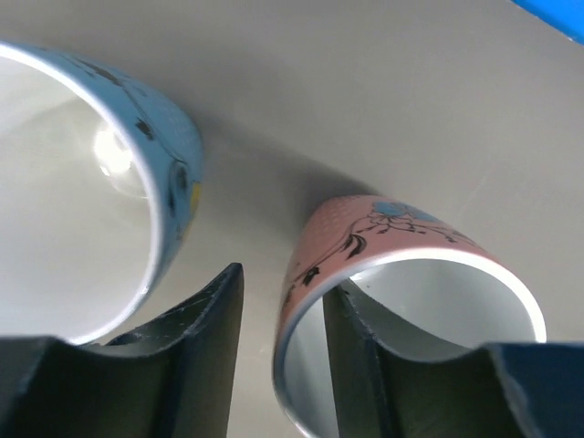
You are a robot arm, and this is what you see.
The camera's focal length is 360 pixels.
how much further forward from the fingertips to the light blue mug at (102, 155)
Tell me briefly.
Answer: Close to 65 mm.
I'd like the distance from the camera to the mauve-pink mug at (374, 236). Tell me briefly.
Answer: It's 108 mm away.
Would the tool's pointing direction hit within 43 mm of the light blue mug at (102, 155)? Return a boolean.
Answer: False
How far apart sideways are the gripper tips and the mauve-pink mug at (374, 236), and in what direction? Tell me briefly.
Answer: About 29 mm to the right.
